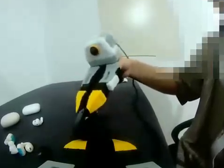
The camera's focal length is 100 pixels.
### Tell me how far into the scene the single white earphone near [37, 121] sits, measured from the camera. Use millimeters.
It's 151 millimeters away.

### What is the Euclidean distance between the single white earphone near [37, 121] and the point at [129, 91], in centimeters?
That's roughly 30.6 centimeters.

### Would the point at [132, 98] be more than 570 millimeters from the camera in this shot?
No.

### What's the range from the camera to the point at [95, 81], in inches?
Roughly 8.8 inches.

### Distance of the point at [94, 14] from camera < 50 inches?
Yes.

